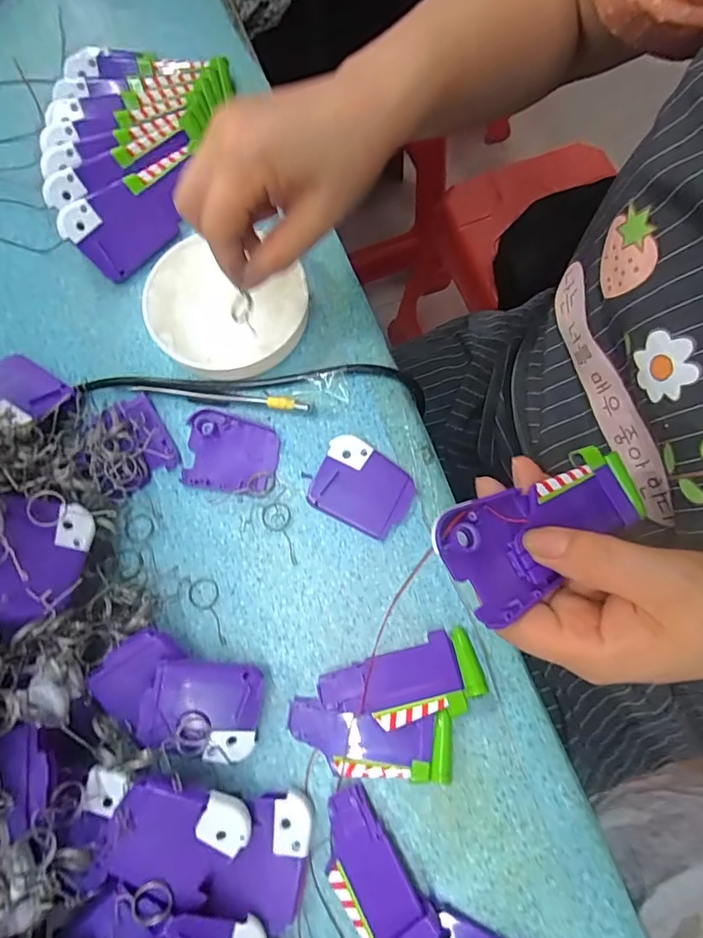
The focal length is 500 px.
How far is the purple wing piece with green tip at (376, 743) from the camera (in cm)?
27.6
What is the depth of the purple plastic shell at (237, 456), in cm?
32.6
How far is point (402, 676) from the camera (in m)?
0.277
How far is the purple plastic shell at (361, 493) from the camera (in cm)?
31.8
